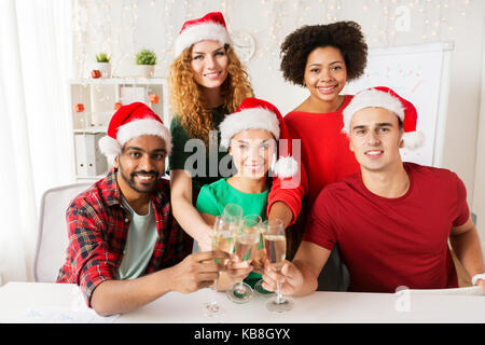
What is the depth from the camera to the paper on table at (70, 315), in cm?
115.3
